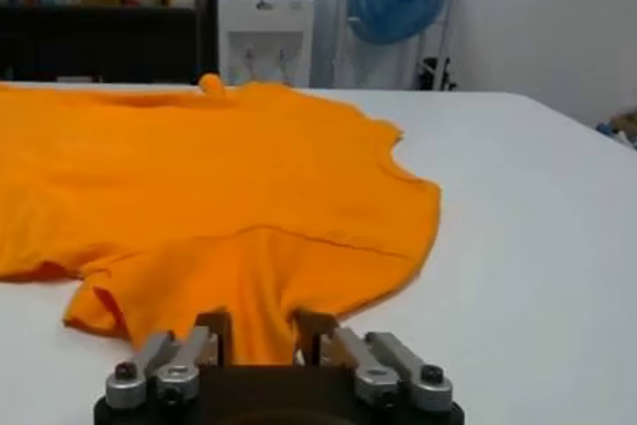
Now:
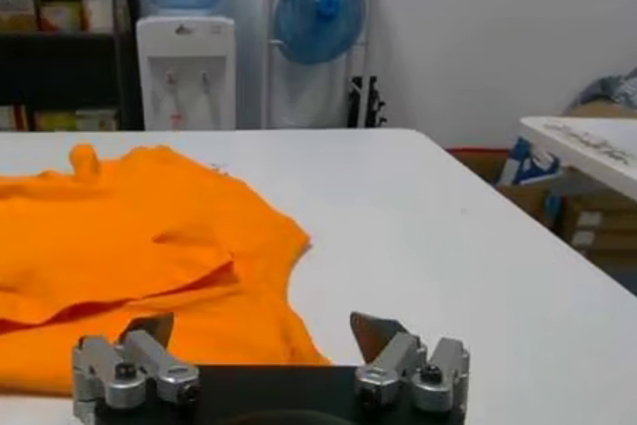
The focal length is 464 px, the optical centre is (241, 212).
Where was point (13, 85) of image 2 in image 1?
[93, 58]
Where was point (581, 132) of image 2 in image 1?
out of view
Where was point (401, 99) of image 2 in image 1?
[474, 81]
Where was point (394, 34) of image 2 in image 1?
[470, 16]
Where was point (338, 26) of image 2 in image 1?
[419, 3]
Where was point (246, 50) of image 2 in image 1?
[318, 28]
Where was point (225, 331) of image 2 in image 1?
[401, 223]
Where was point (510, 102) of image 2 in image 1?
[589, 89]
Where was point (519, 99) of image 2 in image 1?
[599, 86]
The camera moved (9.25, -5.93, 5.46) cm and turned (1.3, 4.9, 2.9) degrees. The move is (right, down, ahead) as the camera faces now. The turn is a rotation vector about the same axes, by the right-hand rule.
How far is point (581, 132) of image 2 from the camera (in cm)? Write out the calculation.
In image 1: out of view, so can't triangulate
Estimated depth ~ 50.2 cm
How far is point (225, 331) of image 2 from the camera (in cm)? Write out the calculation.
In image 1: (401, 223)
Lens distortion: small
Corrected for the turn = (401, 223) rotated by (-1.3, -4.9, -2.9) degrees = (358, 226)
Shift in x = 358 - 225 = 133 px
Pixels from centre = 358 - 241 = 117 px
Depth = (focal length * move right - pixels from centre * move ahead) / shift = (464 * 9.25 - 117 * 5.46) / 133 = (4292 - 638.82) / 133 = 3653.18 / 133 = 27.5 cm
